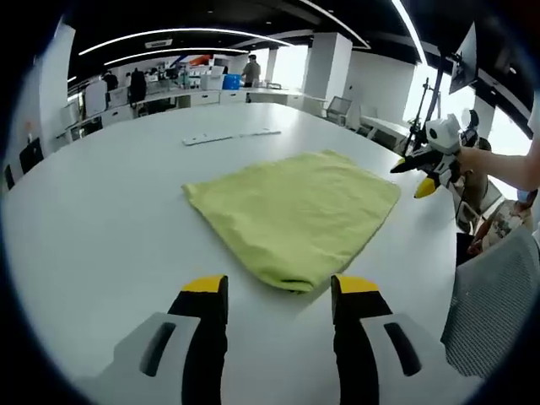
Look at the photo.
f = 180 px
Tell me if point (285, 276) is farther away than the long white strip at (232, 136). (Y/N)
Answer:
N.
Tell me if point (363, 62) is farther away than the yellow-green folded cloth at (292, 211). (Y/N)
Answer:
Y.
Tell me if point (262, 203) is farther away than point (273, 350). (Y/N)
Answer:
Y.
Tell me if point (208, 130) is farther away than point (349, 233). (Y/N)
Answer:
Y.
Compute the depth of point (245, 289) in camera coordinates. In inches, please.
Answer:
5.7 in.
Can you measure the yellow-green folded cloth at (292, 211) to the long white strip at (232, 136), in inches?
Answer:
12.4 in.
